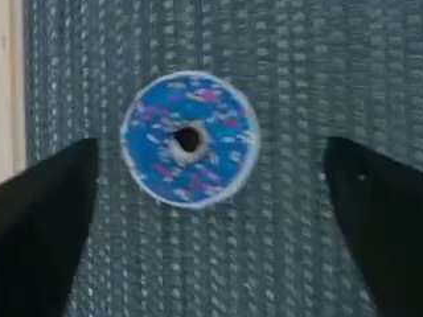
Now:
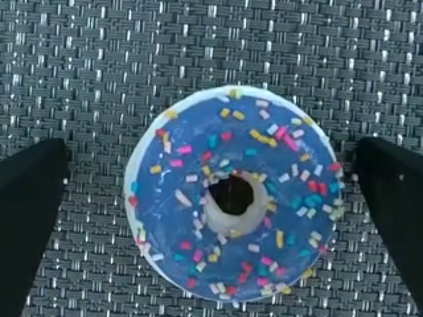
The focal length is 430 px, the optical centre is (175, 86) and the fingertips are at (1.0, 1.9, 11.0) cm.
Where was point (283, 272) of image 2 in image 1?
[218, 179]
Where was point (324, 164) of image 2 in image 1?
[237, 109]
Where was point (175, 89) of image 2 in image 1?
[150, 79]
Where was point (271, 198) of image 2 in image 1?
[208, 135]
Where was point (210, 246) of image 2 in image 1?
[174, 167]
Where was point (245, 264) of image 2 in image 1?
[194, 176]
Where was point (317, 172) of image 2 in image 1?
[233, 114]
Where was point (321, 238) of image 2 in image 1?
[240, 155]
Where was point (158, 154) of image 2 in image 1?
[136, 113]
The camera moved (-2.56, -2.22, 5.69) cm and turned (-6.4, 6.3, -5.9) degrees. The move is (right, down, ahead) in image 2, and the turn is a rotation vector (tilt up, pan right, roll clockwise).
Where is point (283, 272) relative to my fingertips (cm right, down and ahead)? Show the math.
Match in image 1: (218, 179)
Lens distortion: small
Without the rotation = (218, 179) rotated by (6.4, -6.3, 5.9) degrees = (163, 131)
Disparity in y = 131 - 272 = -141 px
Pixels from centre = 131 - 86 = 45 px
Depth = (focal length * move down - pixels from centre * move ahead) / disparity = (430 * (-2.22) - 45 * 5.69) / (-141) = (-954.6 - 256.05) / (-141) = -1210.65 / (-141) = 8.6 cm
Right of the camera = (x - centre x) * depth / focal length = (283 - 175) * 8.6 / 430 = 2.2 cm
Down from the camera = (y - centre y) * depth / focal length = (272 - 86) * 8.6 / 430 = 3.7 cm
Offset = (right, down, depth) - fingertips = (2.2, 3.7, 8.6) - (1.0, 1.9, 11.0) = (1.2, 1.8, -2.4) cm
Between the fingers? maybe
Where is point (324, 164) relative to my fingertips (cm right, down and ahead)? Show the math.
Match in image 1: (237, 109)
Lens distortion: small
Without the rotation = (237, 109) rotated by (6.4, -6.3, 5.9) degrees = (189, 65)
Disparity in x = 189 - 324 = -135 px
Pixels from centre = 189 - 175 = 14 px
Depth = (focal length * move right - pixels from centre * move ahead) / disparity = (430 * (-2.56) - 14 * 5.69) / (-135) = (-1100.8 - 79.66) / (-135) = -1180.46 / (-135) = 8.7 cm
Right of the camera = (x - centre x) * depth / focal length = (324 - 175) * 8.7 / 430 = 3.0 cm
Down from the camera = (y - centre y) * depth / focal length = (164 - 86) * 8.7 / 430 = 1.6 cm
Offset = (right, down, depth) - fingertips = (3.0, 1.6, 8.7) - (1.0, 1.9, 11.0) = (2.0, -0.3, -2.3) cm
Between the fingers? maybe
